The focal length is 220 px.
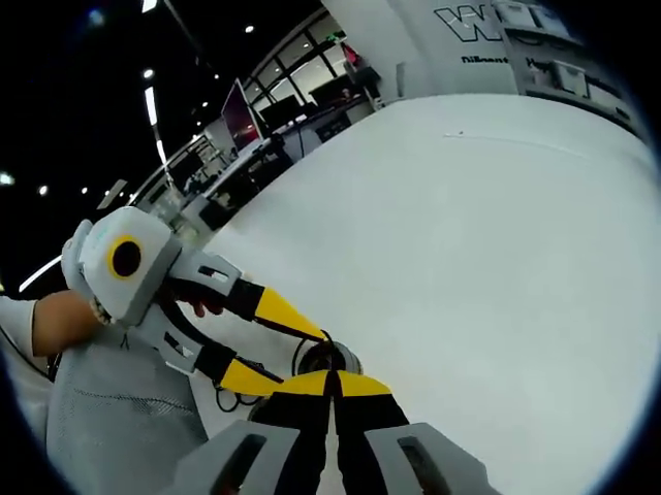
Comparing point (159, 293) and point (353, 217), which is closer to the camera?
point (159, 293)

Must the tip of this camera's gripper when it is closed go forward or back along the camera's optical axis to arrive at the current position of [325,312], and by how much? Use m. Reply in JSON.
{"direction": "forward", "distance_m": 0.063}

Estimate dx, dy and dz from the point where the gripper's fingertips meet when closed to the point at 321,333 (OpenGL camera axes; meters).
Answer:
(-0.011, 0.017, -0.007)

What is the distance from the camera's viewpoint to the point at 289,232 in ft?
1.06

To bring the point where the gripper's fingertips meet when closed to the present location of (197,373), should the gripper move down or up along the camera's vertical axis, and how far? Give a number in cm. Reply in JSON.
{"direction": "down", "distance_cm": 7.6}

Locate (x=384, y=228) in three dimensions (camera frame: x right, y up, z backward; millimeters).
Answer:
(55, 37, -228)

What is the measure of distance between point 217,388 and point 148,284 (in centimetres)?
13.8

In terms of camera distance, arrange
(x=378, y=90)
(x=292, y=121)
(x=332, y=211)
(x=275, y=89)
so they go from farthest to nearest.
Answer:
(x=275, y=89), (x=292, y=121), (x=378, y=90), (x=332, y=211)

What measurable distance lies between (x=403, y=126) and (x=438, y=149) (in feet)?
0.78

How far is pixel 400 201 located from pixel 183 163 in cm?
363.8

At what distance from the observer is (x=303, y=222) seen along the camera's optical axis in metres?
0.33

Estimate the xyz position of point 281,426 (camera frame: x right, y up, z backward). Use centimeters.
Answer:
(-1.7, -5.3, -5.5)

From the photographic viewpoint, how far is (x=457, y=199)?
0.21 m

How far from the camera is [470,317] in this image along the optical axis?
0.12m

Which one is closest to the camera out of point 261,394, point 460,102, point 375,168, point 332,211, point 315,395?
point 315,395

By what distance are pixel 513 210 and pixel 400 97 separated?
85.82 inches

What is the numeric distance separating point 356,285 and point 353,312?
0.03 metres

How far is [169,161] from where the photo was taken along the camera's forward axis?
3.83m

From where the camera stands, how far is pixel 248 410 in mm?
148

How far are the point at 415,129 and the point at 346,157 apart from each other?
184 mm

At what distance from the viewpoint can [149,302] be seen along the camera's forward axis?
0.11 m

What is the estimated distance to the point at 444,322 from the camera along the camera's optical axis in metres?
0.13

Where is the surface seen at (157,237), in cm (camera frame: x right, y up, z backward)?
(-11.5, 1.6, -10.8)

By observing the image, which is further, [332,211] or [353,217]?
[332,211]

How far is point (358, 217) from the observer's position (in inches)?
10.44

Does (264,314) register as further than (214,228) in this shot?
No

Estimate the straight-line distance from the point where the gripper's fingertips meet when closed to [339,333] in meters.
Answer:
0.04
